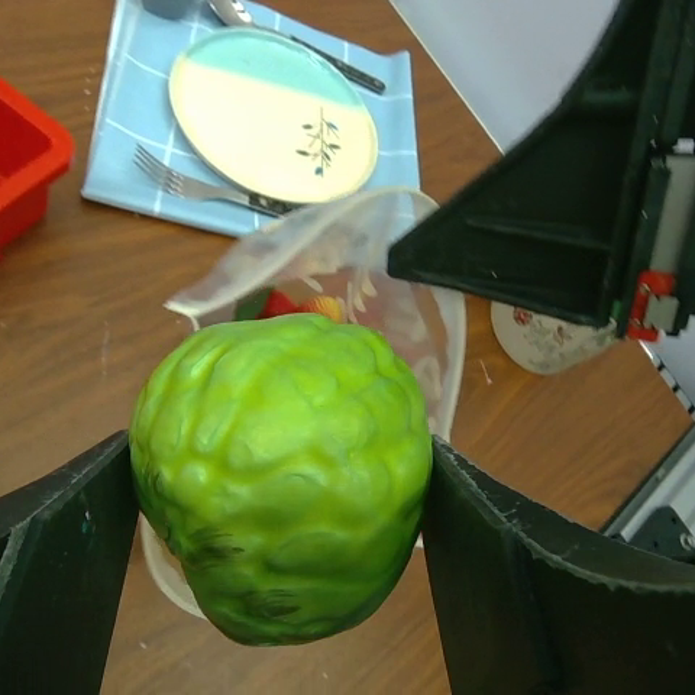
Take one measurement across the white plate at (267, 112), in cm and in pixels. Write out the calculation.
True size: about 20.9 cm
Opposite edges: (178, 57), (368, 178)
Size in the image = sqrt((368 - 178)^2 + (178 - 57)^2) = 225 px
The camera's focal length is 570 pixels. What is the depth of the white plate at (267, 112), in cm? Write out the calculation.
Depth = focal length * true size / size in the image = 570 * 20.9 / 225 = 52.9 cm
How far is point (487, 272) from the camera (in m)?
0.194
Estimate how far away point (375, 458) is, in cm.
11.1
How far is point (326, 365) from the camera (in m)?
0.118
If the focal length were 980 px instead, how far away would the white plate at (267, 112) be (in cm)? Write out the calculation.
Depth = focal length * true size / size in the image = 980 * 20.9 / 225 = 91.0 cm
